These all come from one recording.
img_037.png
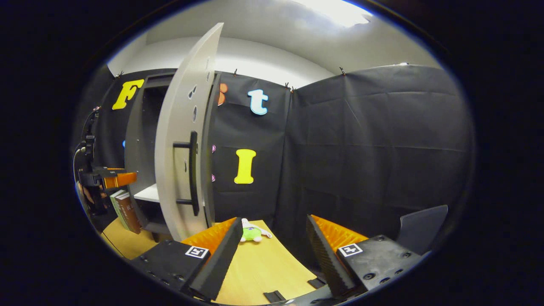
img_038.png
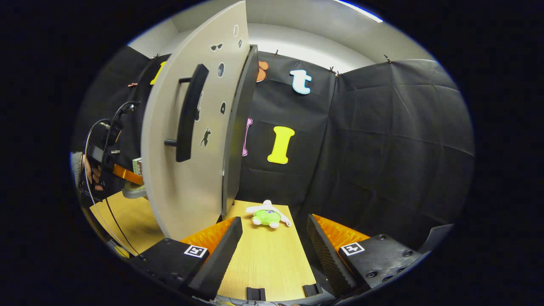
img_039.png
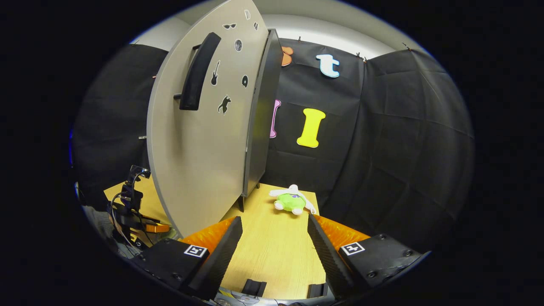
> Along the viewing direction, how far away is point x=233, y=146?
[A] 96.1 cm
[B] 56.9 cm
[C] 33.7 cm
C
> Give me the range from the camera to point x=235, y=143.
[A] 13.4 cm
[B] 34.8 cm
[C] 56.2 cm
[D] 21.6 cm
B
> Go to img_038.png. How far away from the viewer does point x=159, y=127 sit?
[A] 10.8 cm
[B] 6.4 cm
A
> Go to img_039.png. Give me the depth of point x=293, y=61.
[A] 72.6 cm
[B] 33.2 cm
A
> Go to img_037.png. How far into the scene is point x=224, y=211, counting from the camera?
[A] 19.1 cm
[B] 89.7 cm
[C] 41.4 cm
B
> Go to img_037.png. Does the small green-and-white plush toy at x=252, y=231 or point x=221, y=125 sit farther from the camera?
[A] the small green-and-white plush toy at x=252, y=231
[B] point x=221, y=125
B
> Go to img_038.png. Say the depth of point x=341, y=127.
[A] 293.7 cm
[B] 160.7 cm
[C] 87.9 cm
C
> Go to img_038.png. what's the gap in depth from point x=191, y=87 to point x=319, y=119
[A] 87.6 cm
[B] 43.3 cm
A
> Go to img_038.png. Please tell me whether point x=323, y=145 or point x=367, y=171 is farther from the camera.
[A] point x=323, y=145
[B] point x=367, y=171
A
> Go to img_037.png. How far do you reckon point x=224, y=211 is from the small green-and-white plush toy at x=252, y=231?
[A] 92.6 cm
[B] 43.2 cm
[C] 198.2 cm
B
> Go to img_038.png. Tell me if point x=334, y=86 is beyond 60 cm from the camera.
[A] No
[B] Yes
B
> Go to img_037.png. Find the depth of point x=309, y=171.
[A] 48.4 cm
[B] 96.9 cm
B
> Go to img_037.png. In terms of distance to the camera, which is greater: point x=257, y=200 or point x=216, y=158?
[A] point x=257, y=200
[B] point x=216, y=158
A
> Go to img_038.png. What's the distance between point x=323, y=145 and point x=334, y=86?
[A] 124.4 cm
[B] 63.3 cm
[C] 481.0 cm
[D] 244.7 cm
B
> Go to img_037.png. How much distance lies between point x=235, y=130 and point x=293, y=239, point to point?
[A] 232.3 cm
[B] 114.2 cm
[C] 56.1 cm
B
